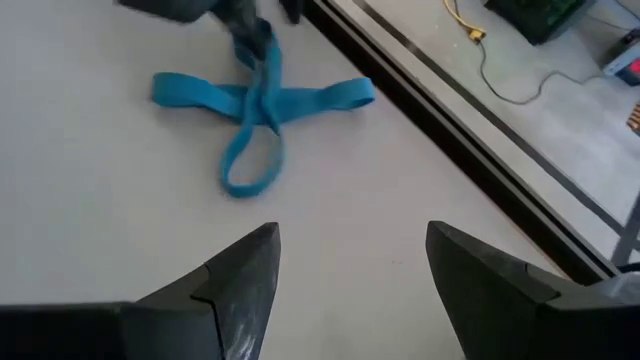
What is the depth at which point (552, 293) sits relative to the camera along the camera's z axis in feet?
0.20

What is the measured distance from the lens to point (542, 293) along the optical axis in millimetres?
61

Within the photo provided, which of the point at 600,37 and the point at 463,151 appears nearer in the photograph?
the point at 463,151

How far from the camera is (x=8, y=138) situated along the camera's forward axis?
0.19 metres

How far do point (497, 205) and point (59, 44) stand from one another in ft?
1.14

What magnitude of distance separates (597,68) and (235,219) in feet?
9.47

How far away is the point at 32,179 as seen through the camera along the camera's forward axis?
0.599ft

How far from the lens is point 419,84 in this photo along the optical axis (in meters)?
0.28

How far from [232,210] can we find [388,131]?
0.460 feet

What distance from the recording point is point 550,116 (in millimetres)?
1816

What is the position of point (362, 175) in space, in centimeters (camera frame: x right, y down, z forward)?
(2.8, -0.5, 24.2)

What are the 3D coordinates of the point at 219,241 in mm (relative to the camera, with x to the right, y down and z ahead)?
(-63, 36, 194)

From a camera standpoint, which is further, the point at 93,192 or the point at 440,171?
the point at 440,171

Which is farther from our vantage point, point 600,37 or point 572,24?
point 600,37

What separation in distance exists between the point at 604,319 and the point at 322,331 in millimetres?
159

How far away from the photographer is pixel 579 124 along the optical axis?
1.85 metres

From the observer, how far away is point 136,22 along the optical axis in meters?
0.25

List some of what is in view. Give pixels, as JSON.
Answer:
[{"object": "bands", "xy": [254, 105]}]
